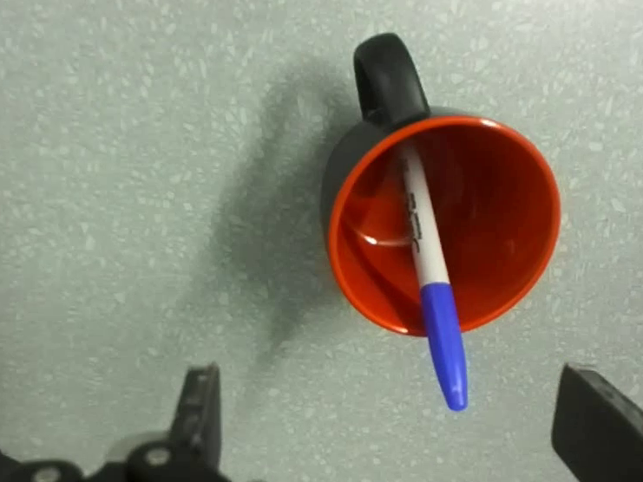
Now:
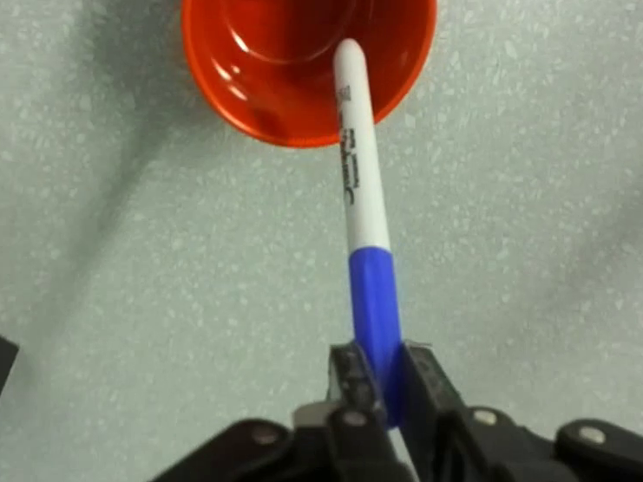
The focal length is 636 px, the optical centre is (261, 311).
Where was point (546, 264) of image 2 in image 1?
out of view
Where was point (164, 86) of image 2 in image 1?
[294, 276]
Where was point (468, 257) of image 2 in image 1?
hidden
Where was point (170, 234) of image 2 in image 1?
[303, 404]
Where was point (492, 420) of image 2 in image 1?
on the gripper
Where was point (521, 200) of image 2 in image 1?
out of view
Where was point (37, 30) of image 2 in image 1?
[182, 244]
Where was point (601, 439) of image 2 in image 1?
on the gripper
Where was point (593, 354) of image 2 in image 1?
out of view
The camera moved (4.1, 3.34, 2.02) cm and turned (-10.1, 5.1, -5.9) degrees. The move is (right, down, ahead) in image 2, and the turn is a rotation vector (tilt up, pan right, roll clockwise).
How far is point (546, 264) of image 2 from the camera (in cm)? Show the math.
Same point in image 1: out of view, so can't triangulate
Depth by eye ≈ 39.2 cm
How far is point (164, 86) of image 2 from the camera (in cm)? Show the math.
Same point in image 1: (294, 276)
Lens distortion: small
With the camera's turn undone = (294, 276) rotated by (10.1, -5.1, 5.9) degrees = (247, 162)
Parallax in x = 247 - 164 = 83 px
Pixels from centre = 247 - 261 = -14 px
Depth = (focal length · move right - pixels from centre · move ahead) / parallax = (636 · 4.1 - (-14) · 2.02) / 83 = (2607.6 - (-28.28)) / 83 = 2635.88 / 83 = 31.8 cm
